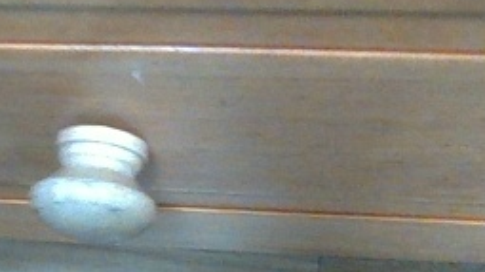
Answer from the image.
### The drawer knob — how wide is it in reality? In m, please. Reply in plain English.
From the image, the width of the drawer knob is estimated at 0.020 m.

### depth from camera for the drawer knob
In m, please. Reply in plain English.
In this image, the depth of the drawer knob is roughly 0.144 m.

